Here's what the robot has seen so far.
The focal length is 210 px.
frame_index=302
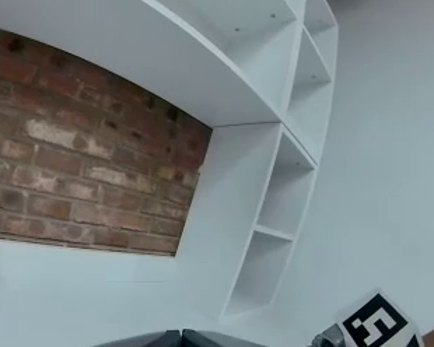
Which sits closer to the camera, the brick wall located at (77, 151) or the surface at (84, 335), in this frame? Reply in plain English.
Should be the surface at (84, 335).
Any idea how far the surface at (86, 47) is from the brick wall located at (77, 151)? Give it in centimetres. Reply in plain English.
Just about 24.7 cm.
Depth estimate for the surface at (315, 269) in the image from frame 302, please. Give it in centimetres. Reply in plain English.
Depth: 89.0 cm.
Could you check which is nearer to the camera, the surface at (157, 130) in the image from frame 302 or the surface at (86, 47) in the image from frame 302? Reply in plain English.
Should be the surface at (86, 47) in the image from frame 302.
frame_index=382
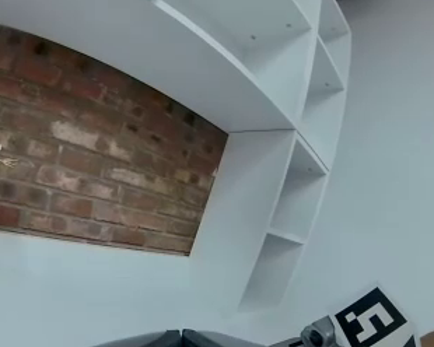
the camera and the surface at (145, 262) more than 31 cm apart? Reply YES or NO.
YES
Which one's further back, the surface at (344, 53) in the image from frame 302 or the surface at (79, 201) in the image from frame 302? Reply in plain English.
The surface at (344, 53) in the image from frame 302 is farther.
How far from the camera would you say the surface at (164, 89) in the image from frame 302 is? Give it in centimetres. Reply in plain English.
It's about 50.4 cm away.
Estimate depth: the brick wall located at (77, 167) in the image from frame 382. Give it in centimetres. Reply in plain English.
I'd say 47.7 cm.
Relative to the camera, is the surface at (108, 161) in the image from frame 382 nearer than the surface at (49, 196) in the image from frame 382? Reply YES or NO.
NO
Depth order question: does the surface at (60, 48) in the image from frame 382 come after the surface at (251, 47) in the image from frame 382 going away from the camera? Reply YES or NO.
NO
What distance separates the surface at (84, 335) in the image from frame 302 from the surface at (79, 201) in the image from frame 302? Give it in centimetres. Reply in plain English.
Around 34.1 cm, point to point.
